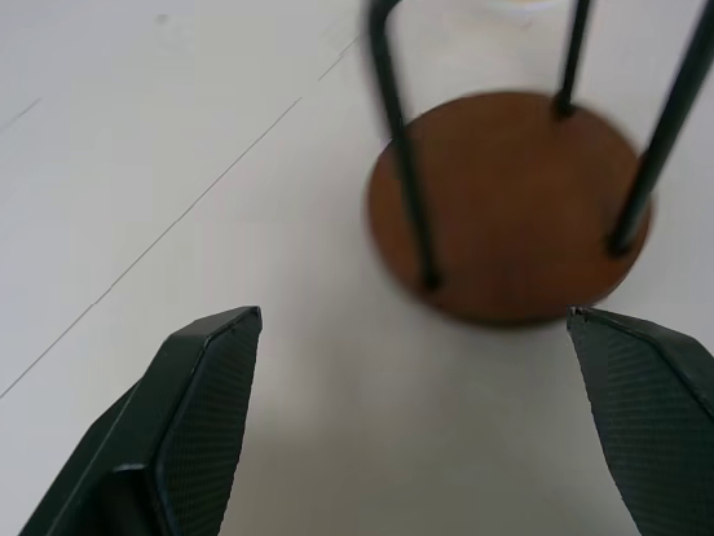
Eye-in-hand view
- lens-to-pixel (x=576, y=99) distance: 20.9 cm.
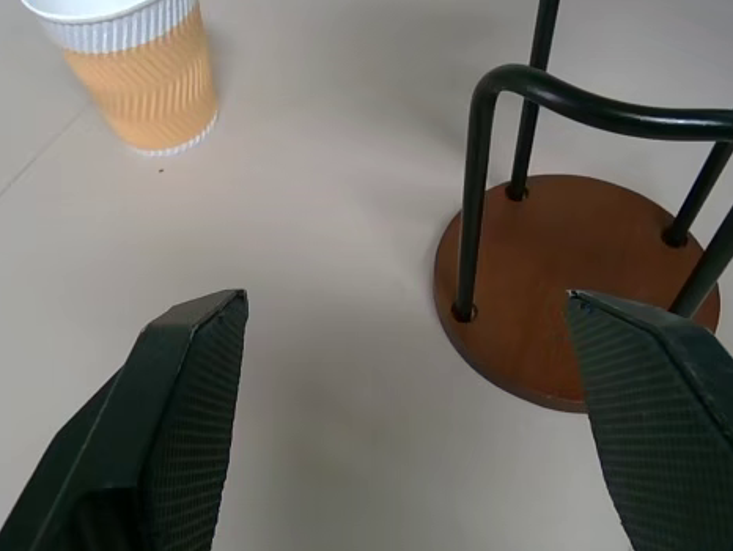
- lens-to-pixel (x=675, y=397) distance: 7.3 cm.
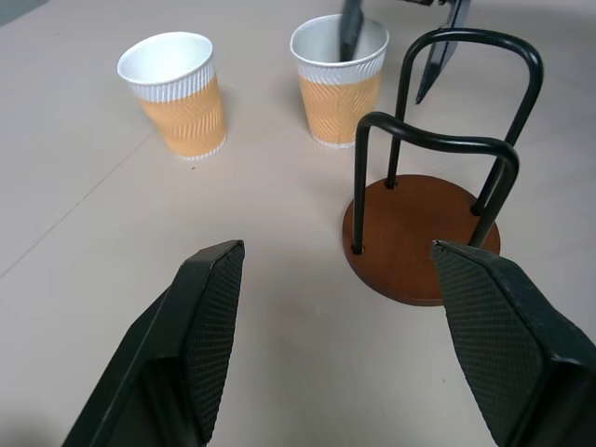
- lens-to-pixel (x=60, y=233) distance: 30.9 cm.
